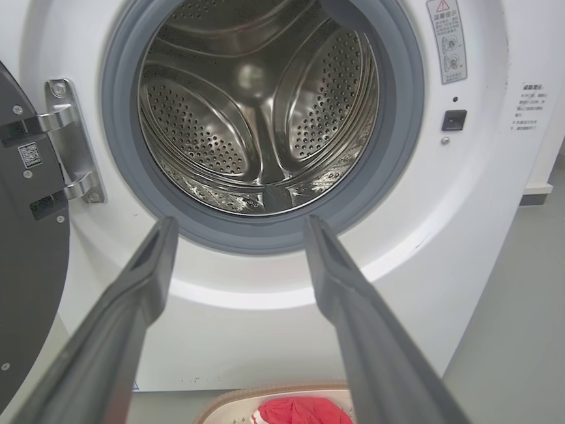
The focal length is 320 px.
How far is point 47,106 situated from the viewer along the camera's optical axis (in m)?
0.297

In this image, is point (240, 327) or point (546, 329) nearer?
point (240, 327)

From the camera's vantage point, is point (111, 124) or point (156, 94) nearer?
point (111, 124)

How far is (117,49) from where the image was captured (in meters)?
0.286

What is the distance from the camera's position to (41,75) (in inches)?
11.19

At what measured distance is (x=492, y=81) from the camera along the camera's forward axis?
0.335 metres

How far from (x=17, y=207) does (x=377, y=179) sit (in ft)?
1.229

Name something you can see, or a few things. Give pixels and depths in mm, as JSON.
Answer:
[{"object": "drum", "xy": [255, 112], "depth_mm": 718}]

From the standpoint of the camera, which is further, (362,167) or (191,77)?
(191,77)

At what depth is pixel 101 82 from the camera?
0.300 m

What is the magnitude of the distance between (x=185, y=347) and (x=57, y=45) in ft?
1.408

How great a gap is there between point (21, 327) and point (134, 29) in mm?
312

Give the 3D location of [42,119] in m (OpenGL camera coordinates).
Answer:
(-0.227, 0.088, -0.273)

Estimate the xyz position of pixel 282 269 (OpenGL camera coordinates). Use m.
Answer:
(-0.002, -0.080, -0.445)

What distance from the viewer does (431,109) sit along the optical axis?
352 mm

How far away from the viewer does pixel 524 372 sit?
627 mm

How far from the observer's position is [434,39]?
316 millimetres

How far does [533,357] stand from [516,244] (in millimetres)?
414
